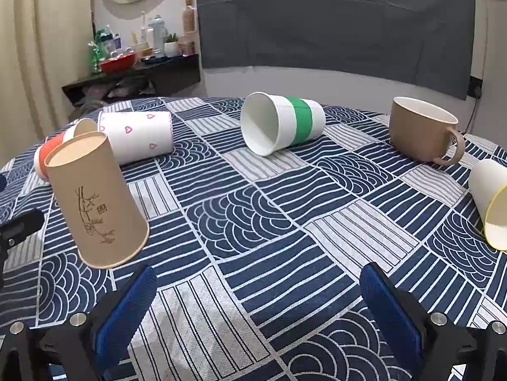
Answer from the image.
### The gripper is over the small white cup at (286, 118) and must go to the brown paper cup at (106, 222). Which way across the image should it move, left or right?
left

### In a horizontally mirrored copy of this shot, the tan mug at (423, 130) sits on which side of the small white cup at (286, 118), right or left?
left

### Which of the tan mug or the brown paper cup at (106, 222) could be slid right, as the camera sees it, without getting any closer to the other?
the tan mug

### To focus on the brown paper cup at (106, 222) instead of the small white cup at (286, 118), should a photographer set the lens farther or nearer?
nearer

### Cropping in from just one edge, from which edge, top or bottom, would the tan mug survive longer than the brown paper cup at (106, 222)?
bottom

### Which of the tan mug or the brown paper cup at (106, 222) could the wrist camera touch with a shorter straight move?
the brown paper cup

